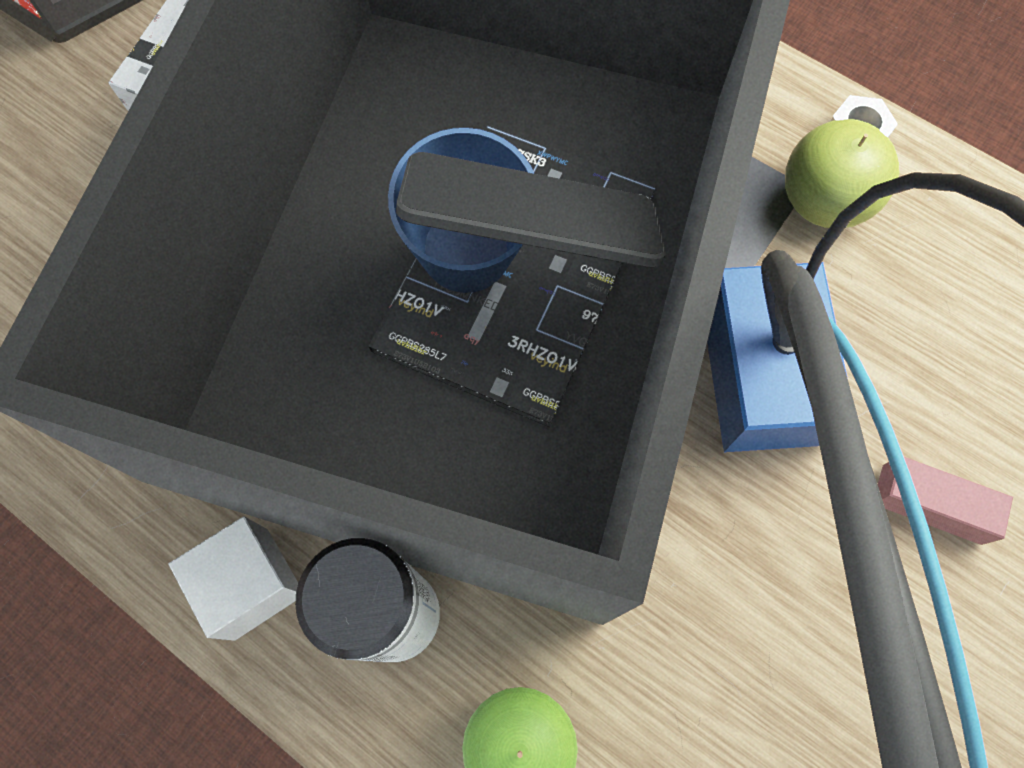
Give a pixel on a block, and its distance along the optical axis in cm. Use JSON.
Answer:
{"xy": [951, 502], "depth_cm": 48.2}

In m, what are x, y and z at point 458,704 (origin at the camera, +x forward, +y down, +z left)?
(0.474, 0.185, 0.031)

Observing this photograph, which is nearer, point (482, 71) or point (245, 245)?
point (245, 245)

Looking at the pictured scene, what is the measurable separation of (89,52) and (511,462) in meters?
0.46

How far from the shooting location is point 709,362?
0.54m

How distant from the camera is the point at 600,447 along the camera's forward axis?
0.52 meters

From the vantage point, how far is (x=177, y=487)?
477 mm

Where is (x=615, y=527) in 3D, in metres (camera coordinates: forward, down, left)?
(0.411, 0.072, -0.052)

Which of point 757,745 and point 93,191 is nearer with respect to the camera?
point 93,191

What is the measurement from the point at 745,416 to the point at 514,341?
0.503 ft

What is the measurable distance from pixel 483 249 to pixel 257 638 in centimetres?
28.0

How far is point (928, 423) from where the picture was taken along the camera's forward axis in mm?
526

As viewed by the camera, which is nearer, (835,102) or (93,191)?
(93,191)

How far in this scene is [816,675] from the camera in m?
0.48

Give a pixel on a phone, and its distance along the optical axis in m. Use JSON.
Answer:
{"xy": [530, 209], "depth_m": 0.432}

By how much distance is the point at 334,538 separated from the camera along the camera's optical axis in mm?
482

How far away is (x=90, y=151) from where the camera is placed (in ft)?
1.97

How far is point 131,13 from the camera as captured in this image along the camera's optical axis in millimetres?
641

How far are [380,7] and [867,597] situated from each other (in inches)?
22.23
